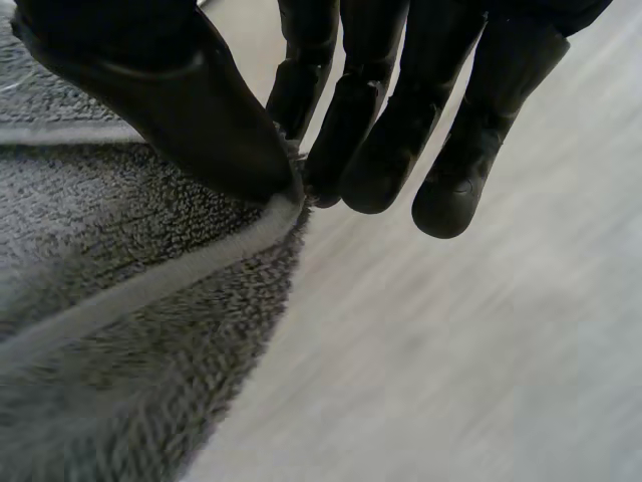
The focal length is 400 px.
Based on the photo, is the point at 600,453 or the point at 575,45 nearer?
the point at 600,453

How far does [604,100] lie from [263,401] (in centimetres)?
67.7

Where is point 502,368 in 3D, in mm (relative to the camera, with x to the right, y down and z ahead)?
(243, 171, 516)

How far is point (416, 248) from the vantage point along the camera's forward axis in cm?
58.7

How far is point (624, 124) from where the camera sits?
0.57 meters

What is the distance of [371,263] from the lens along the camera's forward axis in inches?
23.38

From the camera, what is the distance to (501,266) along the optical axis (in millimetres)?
554

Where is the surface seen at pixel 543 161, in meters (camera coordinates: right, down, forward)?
(0.336, -0.114, 0.584)

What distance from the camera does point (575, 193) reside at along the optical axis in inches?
22.10

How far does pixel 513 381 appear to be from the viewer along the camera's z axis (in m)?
0.51

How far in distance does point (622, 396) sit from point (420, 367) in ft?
0.79

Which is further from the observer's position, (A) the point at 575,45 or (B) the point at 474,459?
(A) the point at 575,45

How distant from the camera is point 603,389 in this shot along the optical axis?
48.6cm

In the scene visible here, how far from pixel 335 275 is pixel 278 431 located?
0.23 metres

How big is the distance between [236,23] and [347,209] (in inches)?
18.01

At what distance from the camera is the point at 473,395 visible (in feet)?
1.69

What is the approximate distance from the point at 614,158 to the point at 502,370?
13.64 inches

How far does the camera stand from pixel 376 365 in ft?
1.81

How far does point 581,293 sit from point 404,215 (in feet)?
0.85

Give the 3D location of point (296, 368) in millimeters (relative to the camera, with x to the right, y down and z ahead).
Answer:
(-31, 189, 573)

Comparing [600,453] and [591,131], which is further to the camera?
[591,131]
